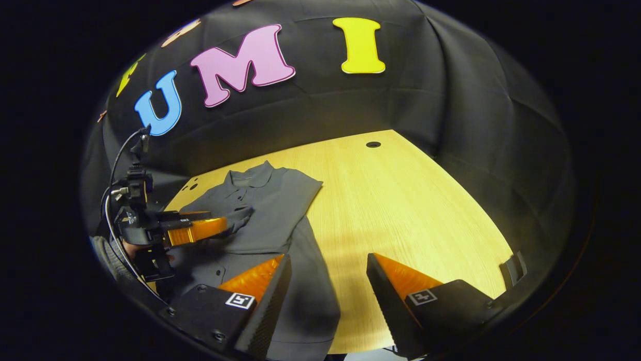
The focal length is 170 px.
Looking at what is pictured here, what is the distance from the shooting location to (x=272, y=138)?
2.132 feet

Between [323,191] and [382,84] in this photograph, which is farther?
[382,84]

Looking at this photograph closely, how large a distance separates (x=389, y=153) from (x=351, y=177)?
6.57 inches

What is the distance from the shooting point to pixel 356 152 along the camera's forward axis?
1.748 feet

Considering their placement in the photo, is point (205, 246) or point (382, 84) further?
point (382, 84)

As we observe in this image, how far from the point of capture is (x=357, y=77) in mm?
462

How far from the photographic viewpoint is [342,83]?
0.48 m

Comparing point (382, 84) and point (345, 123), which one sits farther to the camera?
point (345, 123)

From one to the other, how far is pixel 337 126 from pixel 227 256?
2.004 feet

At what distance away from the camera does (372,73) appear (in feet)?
1.47

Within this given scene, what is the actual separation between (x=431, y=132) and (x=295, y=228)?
2.214ft

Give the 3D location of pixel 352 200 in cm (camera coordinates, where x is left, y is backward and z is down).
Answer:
(-6.7, -33.8, 4.8)

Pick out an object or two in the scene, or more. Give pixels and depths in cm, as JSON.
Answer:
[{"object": "table", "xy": [405, 203], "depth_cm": 28.7}, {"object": "folded sleeve", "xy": [242, 213], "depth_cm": 34.5}]

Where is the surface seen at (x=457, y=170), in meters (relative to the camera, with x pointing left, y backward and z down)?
(-0.543, -0.492, -0.051)

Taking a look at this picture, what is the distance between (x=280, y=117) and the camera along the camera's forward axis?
0.58 metres

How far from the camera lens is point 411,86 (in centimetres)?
47.8

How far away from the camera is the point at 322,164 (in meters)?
0.52

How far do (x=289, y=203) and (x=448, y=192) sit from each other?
1.126 feet
